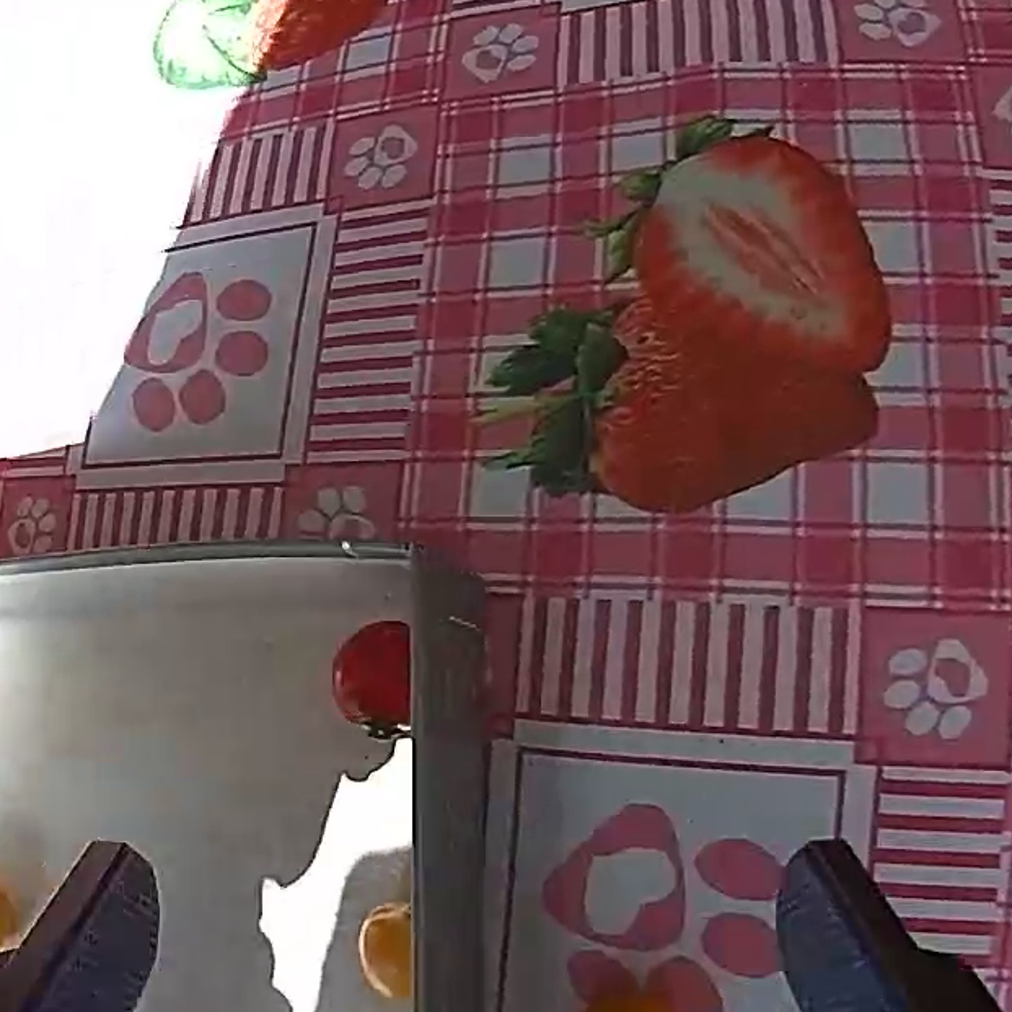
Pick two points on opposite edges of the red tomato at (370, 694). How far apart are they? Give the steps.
Real size ≈ 2.2 cm
Opposite edges: (369, 623), (372, 734)
Size in pixels = √((372 − 369)² + (734 − 623)²) = 111 px
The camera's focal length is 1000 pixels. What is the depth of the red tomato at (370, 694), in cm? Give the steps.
Depth = focal length × real size ÷ size in pixels = 1000 × 2.2 ÷ 111 = 19.8 cm
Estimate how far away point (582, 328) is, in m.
0.20
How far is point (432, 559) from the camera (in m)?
0.18
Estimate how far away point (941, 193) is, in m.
0.18
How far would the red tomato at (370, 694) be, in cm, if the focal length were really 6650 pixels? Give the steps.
Depth = focal length × real size ÷ size in pixels = 6650 × 2.2 ÷ 111 = 131.8 cm
